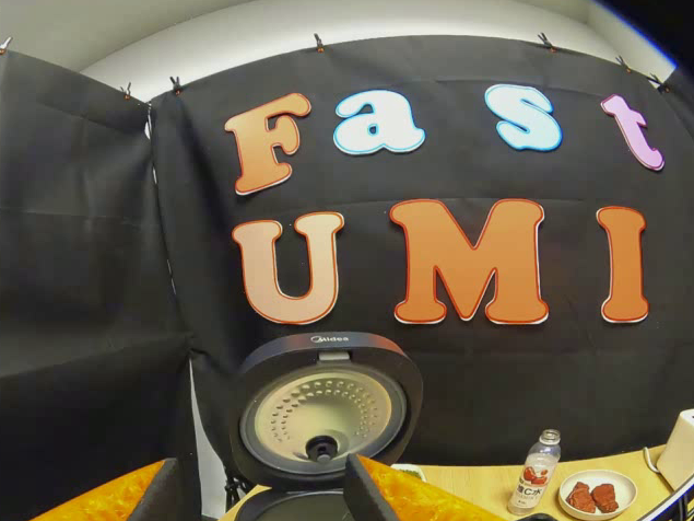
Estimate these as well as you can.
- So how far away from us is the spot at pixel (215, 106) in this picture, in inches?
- 42.4 inches
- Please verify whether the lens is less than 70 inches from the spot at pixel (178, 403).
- yep
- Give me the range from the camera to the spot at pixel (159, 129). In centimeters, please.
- 111.2 centimeters
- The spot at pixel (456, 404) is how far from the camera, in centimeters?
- 76.5 centimeters
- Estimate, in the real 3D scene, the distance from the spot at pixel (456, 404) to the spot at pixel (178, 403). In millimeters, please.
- 834 millimeters
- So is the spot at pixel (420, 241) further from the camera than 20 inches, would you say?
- yep
